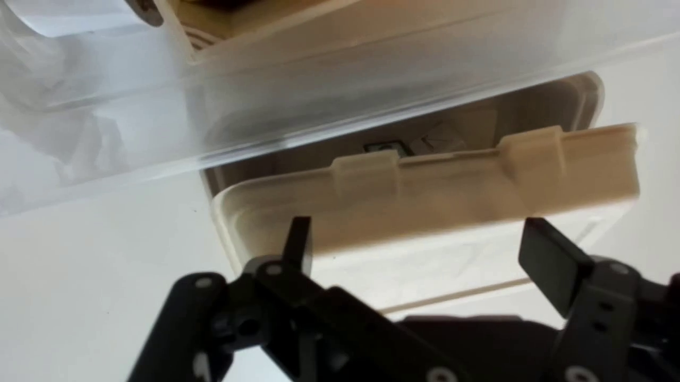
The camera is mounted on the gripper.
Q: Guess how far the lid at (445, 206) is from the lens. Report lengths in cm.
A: 18.1 centimetres
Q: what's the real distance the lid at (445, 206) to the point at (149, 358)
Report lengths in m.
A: 0.136 metres
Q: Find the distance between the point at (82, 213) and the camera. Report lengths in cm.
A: 26.0 centimetres
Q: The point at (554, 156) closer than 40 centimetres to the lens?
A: Yes
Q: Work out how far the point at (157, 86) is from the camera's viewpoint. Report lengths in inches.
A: 8.6 inches
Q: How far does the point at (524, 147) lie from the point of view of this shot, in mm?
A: 188 millimetres
